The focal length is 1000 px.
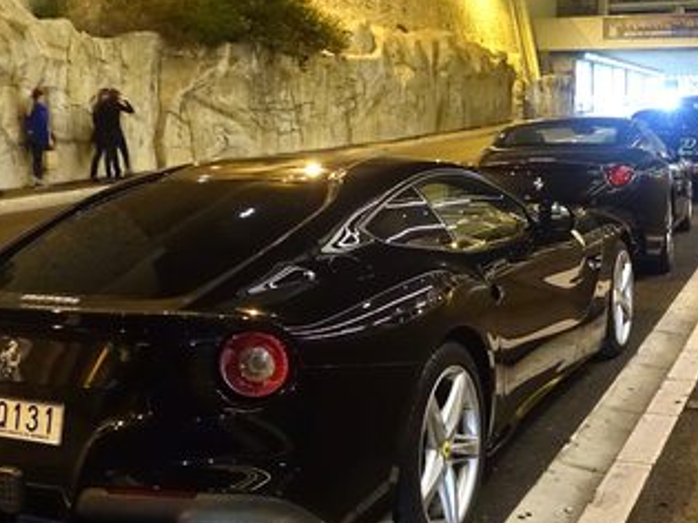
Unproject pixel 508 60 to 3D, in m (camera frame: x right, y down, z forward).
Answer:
(7.46, -9.37, 46.06)

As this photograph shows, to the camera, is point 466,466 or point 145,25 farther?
point 145,25

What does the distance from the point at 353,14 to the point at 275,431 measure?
33.0 metres

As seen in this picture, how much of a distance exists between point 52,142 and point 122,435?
52.2 feet

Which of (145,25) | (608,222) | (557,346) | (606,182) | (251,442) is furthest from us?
(145,25)

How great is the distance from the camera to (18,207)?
51.8 ft

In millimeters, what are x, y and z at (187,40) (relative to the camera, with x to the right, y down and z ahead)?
(-3530, -4839, 22015)

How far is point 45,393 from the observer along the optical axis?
298 cm

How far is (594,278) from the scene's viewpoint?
5323mm

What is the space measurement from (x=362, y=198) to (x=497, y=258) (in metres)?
0.73

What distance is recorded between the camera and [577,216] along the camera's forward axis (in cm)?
553

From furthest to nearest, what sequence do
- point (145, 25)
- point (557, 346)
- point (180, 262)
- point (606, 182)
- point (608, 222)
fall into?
point (145, 25)
point (606, 182)
point (608, 222)
point (557, 346)
point (180, 262)

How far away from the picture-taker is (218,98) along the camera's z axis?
2290 cm

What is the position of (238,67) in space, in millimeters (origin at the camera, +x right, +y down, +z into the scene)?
(-2566, -4523, 23346)

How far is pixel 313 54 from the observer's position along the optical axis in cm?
2616

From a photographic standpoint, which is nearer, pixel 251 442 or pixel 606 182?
pixel 251 442

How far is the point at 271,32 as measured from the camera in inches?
942

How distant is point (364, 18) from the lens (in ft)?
115

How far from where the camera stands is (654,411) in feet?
16.1

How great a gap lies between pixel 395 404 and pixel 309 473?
1.33ft

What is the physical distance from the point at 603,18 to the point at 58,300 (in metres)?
58.7

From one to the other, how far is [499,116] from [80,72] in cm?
2615
